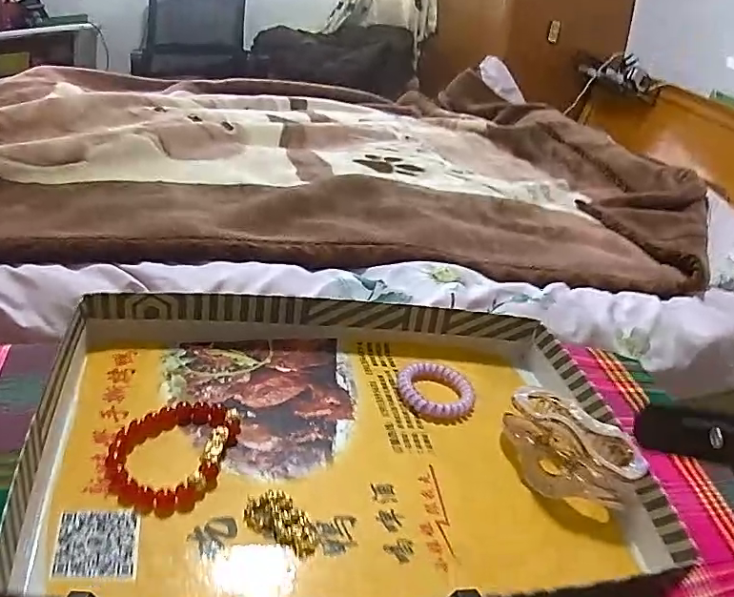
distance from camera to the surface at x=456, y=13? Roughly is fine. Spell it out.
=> Two hundred thirty-two centimetres.
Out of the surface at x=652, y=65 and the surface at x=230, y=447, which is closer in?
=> The surface at x=230, y=447.
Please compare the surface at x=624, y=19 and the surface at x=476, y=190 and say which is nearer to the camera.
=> The surface at x=476, y=190.
